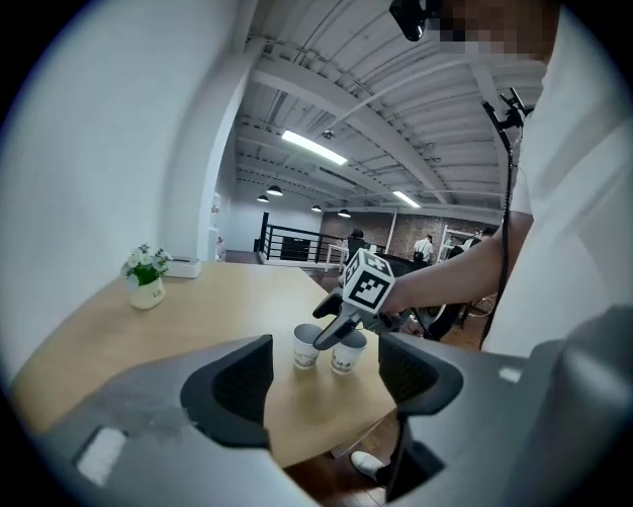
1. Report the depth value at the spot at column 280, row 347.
0.37 m
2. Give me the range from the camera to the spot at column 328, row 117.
2.13 m
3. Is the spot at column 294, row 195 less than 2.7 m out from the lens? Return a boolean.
false
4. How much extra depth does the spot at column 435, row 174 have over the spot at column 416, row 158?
0.39 m
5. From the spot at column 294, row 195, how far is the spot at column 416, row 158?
4.14 m
